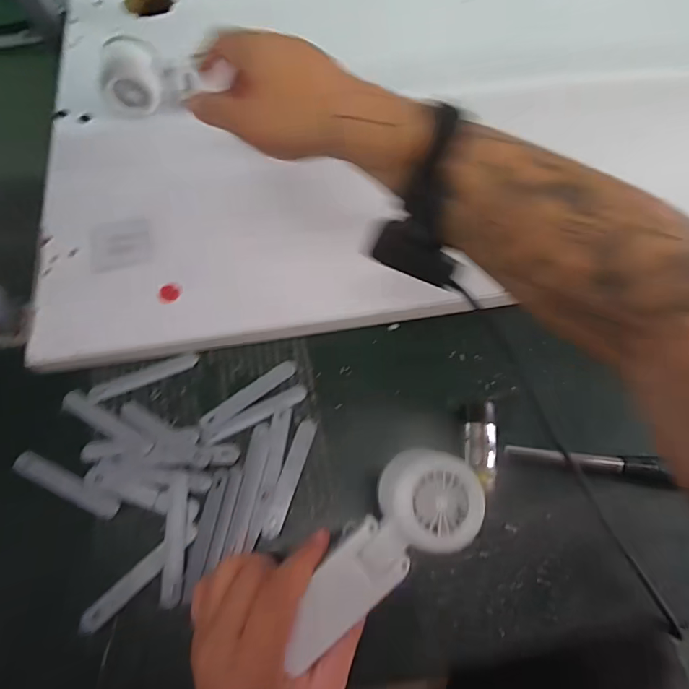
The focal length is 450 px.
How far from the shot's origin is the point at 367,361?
41.7 cm

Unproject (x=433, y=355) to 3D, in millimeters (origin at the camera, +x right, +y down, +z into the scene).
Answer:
(83, 10, 417)

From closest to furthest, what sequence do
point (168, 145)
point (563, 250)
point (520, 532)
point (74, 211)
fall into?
point (563, 250)
point (520, 532)
point (74, 211)
point (168, 145)

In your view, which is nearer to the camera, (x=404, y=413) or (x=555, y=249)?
(x=555, y=249)

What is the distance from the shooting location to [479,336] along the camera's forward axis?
42.6cm

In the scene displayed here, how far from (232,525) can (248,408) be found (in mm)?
96

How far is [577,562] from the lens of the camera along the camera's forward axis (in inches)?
13.58

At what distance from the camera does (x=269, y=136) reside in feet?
1.01

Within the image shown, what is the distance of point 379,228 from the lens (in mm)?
318

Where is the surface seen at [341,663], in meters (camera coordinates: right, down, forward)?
(-0.002, 0.198, 0.278)

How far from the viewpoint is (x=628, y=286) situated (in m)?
0.23

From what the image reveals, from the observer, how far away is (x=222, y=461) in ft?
1.22

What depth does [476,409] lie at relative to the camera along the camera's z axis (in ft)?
1.24

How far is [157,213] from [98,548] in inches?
11.99

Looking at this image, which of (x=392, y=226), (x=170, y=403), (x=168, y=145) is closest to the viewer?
(x=392, y=226)

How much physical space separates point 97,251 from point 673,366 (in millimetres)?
450

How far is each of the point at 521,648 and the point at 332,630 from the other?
0.503 ft

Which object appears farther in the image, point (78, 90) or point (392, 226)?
point (78, 90)

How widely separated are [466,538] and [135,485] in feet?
0.85

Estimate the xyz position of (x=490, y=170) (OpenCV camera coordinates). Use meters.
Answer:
(0.082, -0.098, 0.253)

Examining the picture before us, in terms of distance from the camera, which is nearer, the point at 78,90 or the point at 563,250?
the point at 563,250

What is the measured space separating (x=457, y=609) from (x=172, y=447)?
10.19 inches

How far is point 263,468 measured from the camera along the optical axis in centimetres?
37.0
